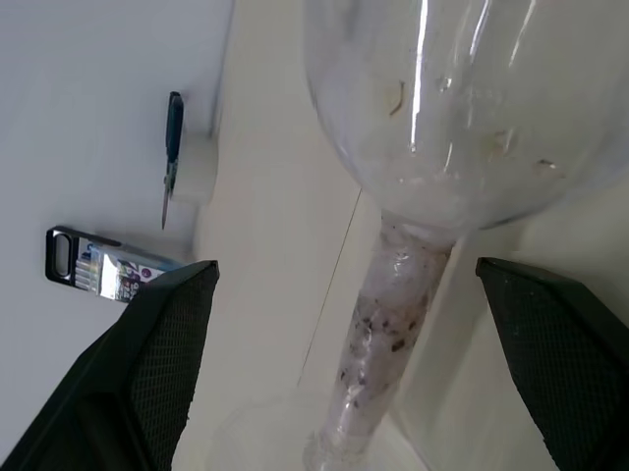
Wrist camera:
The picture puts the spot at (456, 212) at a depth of 9.7 centimetres.
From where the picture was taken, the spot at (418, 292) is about 9.6 centimetres away.
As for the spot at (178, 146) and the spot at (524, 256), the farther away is the spot at (178, 146).
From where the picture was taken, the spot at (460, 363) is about 11.1 centimetres away.
